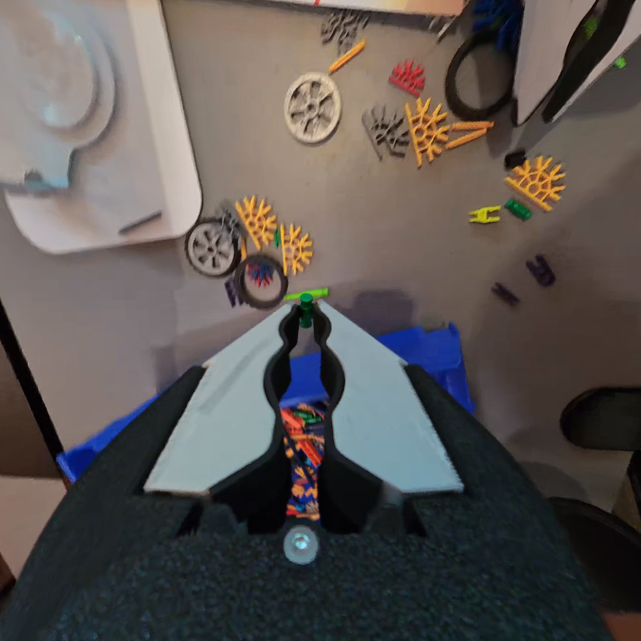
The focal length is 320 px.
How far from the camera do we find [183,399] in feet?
0.267

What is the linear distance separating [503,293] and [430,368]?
12.2 cm

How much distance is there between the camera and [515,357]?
0.272m

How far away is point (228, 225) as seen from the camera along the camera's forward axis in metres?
0.250

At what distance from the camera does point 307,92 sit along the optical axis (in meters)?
0.224

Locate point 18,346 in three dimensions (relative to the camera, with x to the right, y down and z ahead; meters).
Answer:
(-0.319, 0.028, 0.324)

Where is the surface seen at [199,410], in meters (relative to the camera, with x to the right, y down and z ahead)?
(-0.031, 0.023, 0.078)

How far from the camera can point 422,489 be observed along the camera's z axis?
62 millimetres

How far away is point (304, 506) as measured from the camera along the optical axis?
1.101 feet

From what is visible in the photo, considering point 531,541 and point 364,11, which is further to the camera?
point 364,11

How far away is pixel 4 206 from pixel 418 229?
343 mm

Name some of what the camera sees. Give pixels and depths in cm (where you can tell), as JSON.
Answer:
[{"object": "small dark green rod", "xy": [305, 310]}, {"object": "blue bin", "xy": [422, 350], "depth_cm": 20.5}]

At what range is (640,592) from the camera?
0.227m

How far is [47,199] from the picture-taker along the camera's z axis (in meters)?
0.261

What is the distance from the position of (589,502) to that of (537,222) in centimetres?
27.5

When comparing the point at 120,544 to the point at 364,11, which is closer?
the point at 120,544

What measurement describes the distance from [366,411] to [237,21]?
0.266m

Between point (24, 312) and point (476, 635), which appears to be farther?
point (24, 312)
